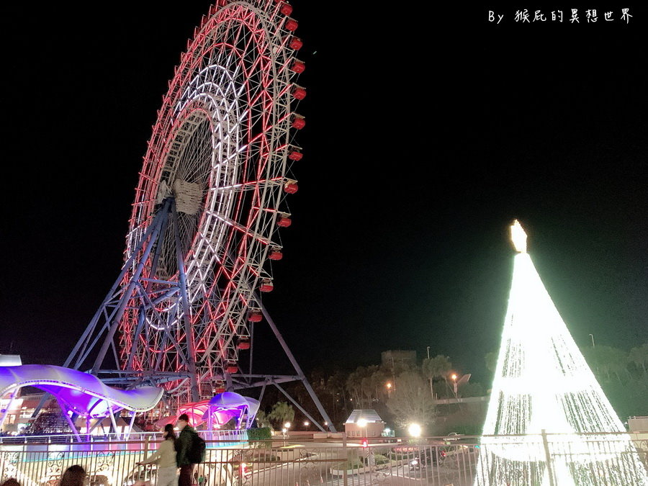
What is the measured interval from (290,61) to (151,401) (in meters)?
15.2

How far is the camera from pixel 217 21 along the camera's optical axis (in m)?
25.7

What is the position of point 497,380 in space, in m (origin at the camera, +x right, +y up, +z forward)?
(4.98, -3.95, 14.58)

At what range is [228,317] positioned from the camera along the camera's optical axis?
74.6ft

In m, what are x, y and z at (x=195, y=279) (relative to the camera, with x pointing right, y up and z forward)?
(-6.05, -1.73, 23.88)

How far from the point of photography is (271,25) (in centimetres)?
2298

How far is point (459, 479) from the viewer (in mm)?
8398

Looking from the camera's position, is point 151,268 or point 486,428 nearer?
point 486,428

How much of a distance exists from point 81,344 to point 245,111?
40.9 ft

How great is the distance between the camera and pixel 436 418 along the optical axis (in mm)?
54562

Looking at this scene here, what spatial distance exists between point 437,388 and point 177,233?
48.4 meters

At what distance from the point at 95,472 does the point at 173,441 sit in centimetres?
283

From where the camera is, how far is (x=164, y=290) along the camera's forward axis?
957 inches

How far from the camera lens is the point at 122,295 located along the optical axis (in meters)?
23.8

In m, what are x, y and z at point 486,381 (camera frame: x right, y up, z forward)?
(20.03, -17.06, 62.56)

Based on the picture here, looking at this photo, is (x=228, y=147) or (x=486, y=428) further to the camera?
(x=228, y=147)

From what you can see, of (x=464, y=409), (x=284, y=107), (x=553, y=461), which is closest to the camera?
(x=553, y=461)

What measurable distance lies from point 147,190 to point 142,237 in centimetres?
331

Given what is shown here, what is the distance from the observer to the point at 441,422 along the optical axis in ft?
176

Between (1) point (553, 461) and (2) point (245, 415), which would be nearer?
(1) point (553, 461)

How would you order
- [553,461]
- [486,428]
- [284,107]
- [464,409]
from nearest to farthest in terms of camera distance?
[553,461]
[486,428]
[284,107]
[464,409]

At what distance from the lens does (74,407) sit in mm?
16906

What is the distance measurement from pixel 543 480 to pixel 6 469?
907 cm
